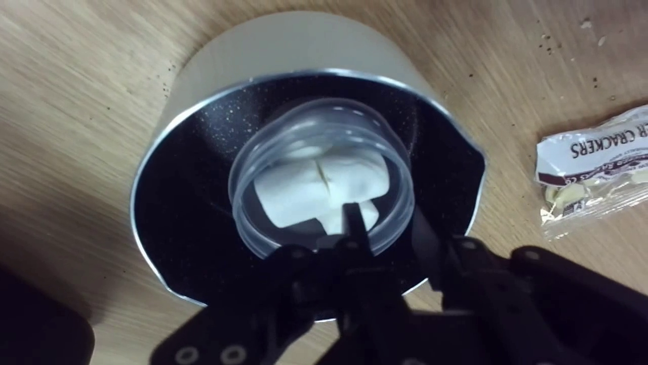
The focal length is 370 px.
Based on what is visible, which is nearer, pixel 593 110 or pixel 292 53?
pixel 292 53

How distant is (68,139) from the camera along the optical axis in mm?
221

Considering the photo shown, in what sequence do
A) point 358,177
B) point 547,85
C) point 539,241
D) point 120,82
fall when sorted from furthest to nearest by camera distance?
1. point 539,241
2. point 547,85
3. point 120,82
4. point 358,177

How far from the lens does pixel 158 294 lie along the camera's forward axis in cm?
32.7

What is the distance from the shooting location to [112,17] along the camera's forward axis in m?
0.181

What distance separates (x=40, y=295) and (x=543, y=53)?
402 millimetres

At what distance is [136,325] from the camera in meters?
0.352

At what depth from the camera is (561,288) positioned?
0.108m

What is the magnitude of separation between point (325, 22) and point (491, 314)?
138 mm

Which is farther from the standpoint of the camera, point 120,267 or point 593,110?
point 120,267

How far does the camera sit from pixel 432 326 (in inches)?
3.51

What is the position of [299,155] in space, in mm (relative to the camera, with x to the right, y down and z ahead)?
(-11, -14, 175)

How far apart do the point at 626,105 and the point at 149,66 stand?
0.304 meters

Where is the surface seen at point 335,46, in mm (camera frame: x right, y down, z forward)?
(5, -54, 146)

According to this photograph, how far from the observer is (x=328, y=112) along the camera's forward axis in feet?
0.566

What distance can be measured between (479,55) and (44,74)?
238 mm

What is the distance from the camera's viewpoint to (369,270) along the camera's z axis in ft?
0.341
